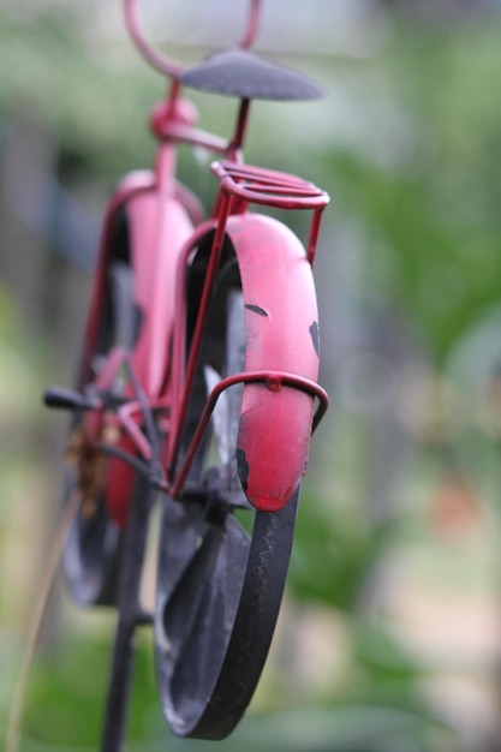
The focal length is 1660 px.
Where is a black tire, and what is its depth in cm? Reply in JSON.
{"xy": [216, 553], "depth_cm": 52.5}
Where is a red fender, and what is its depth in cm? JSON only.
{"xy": [156, 310], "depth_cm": 62.5}
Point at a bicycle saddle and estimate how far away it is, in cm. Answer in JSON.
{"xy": [249, 78], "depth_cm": 53.1}
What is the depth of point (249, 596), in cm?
47.5
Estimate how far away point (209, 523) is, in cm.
52.8
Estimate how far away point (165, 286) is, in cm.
62.7
